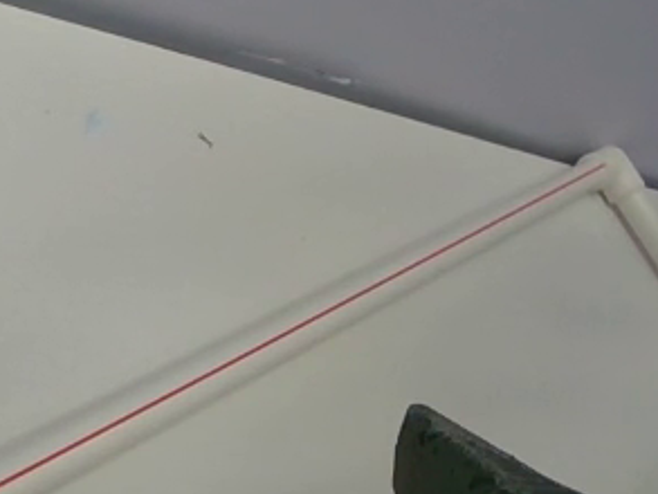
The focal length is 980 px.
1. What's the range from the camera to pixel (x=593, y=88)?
approximately 862mm
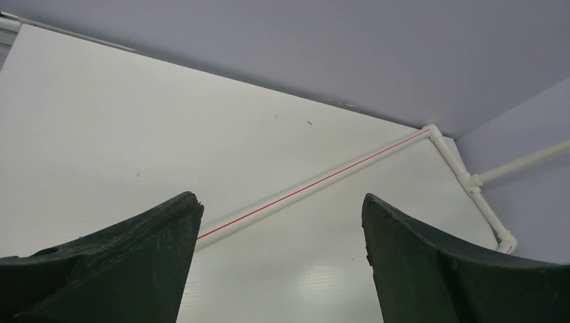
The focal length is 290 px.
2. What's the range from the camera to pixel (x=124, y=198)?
approximately 417mm
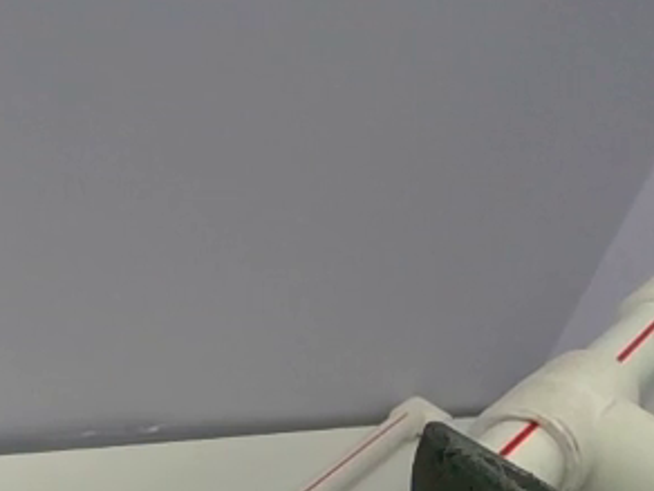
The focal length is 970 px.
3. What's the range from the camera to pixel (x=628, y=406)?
approximately 296mm
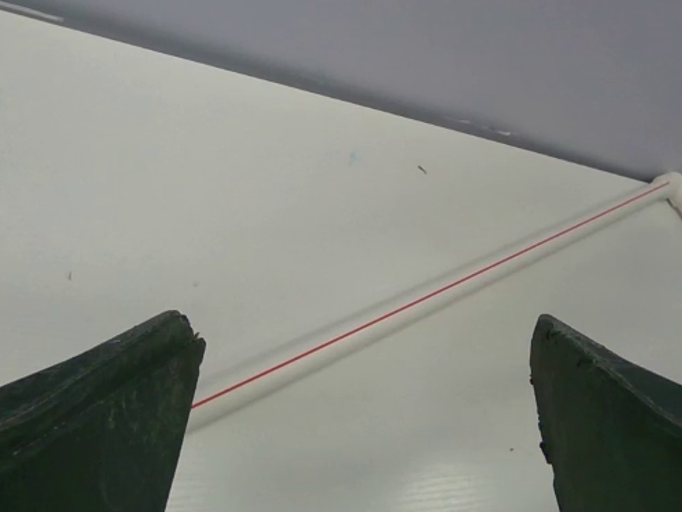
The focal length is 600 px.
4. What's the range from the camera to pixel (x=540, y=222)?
approximately 706mm
